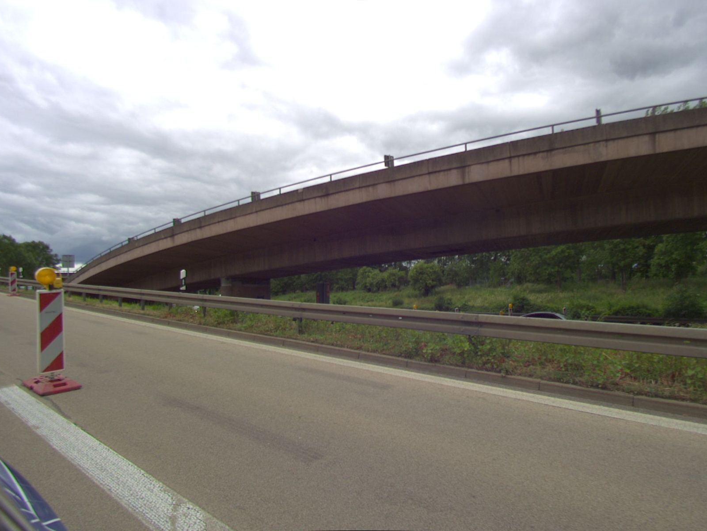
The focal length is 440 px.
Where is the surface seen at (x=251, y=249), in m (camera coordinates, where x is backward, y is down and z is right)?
(-27.10, -0.93, -6.22)

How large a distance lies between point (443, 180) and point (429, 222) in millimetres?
4600

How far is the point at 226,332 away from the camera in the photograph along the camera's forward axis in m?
10.1

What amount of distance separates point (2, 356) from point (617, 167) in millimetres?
17677

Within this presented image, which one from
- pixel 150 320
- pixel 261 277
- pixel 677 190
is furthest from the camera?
pixel 261 277

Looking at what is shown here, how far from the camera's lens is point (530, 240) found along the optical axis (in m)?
19.9

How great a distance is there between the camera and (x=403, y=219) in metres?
20.9

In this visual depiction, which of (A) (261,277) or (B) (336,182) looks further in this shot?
(A) (261,277)

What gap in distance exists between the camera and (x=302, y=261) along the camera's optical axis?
2515 cm

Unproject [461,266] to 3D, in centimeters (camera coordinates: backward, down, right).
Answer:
(-6827, 19, 1674)

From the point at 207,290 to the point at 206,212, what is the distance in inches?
602

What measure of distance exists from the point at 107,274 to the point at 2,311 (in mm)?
21495

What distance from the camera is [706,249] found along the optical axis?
35208 millimetres

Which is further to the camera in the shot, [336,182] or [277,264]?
[277,264]

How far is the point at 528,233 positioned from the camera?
18836 millimetres

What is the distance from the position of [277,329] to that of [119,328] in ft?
16.6

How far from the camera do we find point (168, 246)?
26.7 meters

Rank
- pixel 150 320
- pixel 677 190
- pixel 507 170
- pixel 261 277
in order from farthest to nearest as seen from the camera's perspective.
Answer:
1. pixel 261 277
2. pixel 677 190
3. pixel 507 170
4. pixel 150 320

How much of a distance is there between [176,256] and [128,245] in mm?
7091

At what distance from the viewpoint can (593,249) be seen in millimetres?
51475

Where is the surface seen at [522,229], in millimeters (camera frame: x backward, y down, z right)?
(-18929, -1522, 7324)

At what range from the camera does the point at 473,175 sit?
15.9m

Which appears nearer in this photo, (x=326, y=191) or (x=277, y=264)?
(x=326, y=191)
